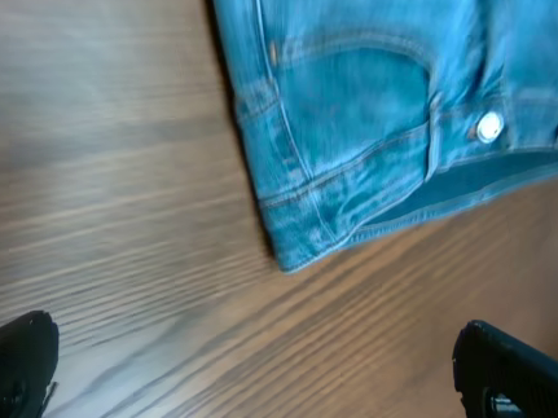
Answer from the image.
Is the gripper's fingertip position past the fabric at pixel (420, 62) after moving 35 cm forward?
yes
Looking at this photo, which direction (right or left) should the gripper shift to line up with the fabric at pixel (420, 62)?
right
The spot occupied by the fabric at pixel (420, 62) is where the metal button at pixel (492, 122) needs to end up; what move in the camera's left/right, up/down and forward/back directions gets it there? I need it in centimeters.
7.0 left; 2.5 up; 5.2 back
